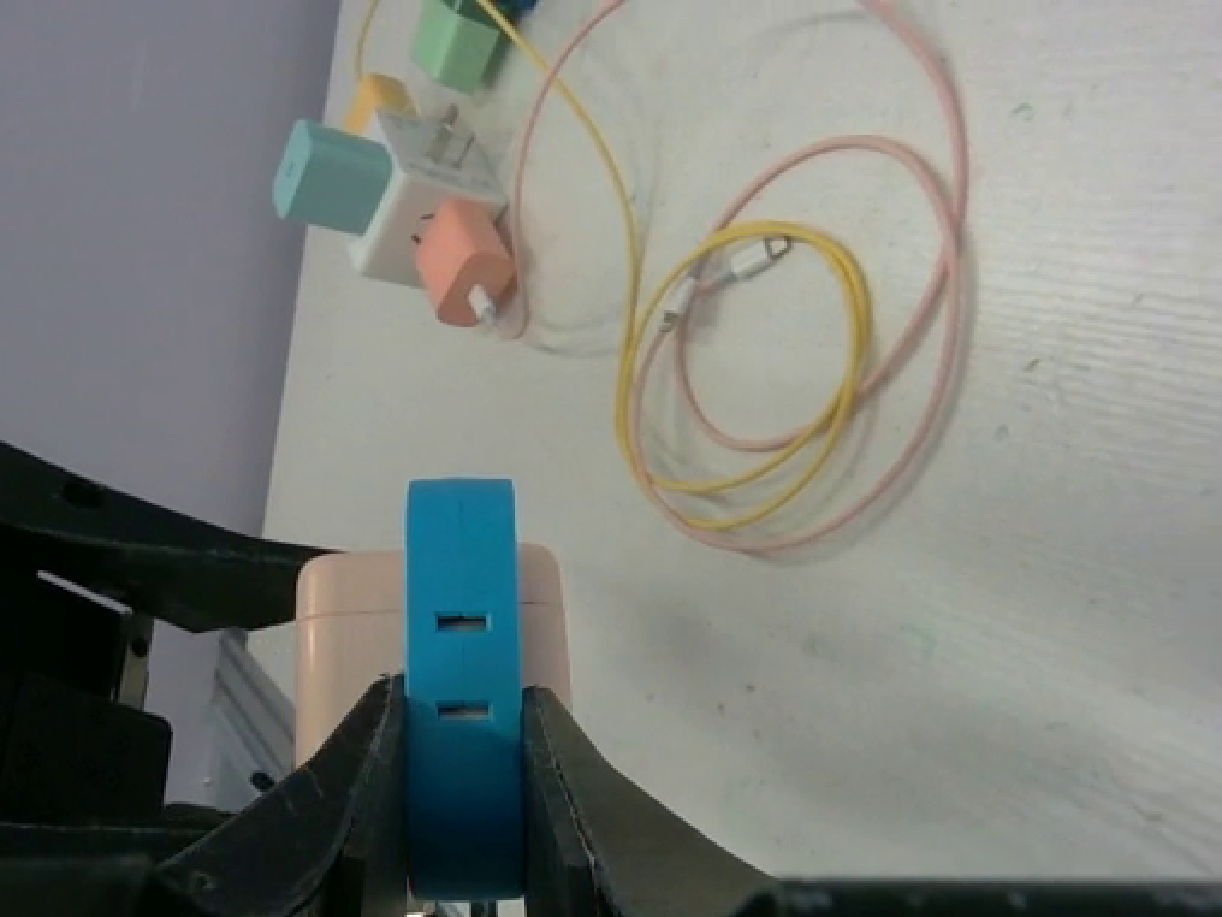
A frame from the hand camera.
### What width must the gripper clear to close on the teal plug seen at 330,179, in inches? A rough figure will do.
Around 2 inches.

### The teal plug seen at 330,179 is how far from the camera, in inches? A rough figure will do.
Around 17 inches.

